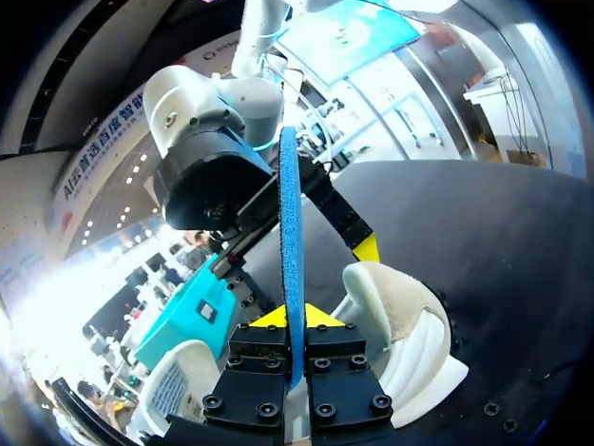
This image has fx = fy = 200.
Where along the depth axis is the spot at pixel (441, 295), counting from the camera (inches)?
6.1in.
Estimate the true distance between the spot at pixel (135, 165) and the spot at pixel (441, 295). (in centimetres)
718.2cm.
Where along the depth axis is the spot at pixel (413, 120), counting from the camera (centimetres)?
234.1cm.
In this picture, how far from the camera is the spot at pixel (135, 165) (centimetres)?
465.8cm.
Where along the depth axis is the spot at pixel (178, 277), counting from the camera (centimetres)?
451.5cm.
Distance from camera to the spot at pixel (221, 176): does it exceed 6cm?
Yes.
